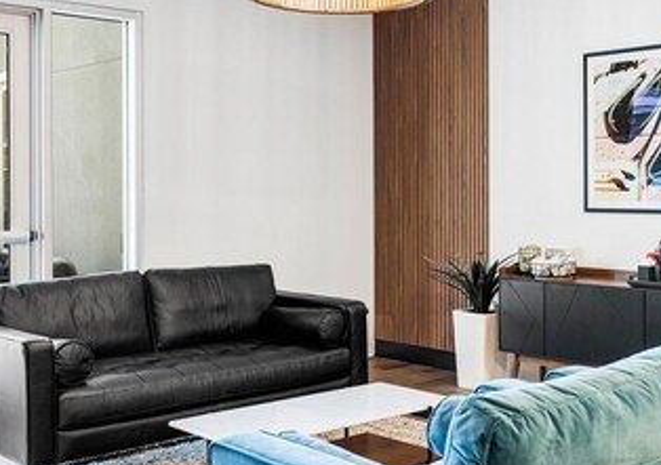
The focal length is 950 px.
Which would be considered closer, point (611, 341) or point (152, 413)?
point (152, 413)

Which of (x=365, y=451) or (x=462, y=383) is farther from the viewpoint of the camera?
(x=462, y=383)

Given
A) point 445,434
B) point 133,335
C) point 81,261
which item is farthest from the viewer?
point 81,261

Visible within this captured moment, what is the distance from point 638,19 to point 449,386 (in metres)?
2.53

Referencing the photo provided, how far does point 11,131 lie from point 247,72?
1.56m

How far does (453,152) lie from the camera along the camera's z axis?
6446 millimetres

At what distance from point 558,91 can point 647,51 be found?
0.66 m

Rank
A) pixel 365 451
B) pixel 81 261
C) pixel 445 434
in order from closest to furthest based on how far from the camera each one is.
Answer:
pixel 445 434
pixel 365 451
pixel 81 261

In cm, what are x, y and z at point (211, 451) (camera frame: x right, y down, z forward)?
(-28, 52, 231)

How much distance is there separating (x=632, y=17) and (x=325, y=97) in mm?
2281

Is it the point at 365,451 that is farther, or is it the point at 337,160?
the point at 337,160

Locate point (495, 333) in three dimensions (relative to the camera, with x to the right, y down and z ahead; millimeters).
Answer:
(1028, 628, 5852)

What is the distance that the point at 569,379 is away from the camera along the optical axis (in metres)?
2.01

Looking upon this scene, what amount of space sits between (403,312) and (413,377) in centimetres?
71

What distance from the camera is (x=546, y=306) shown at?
540 centimetres

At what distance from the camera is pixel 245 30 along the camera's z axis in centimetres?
632

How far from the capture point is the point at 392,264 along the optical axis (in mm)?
6949

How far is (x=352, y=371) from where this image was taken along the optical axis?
491 centimetres

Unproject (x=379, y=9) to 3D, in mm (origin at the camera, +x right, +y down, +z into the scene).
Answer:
(200, -891, 3787)

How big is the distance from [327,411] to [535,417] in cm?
207

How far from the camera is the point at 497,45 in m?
6.13

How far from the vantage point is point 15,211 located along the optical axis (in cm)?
551

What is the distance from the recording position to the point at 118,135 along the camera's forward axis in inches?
234
